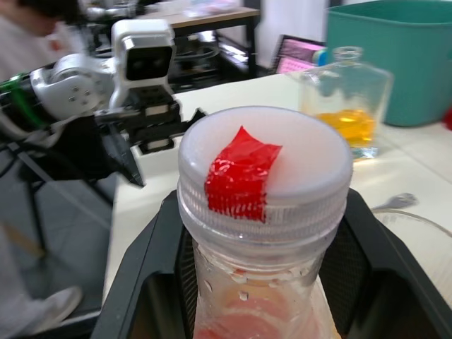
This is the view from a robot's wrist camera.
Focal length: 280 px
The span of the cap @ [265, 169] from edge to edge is 37 mm.
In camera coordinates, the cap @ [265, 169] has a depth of 56 mm.
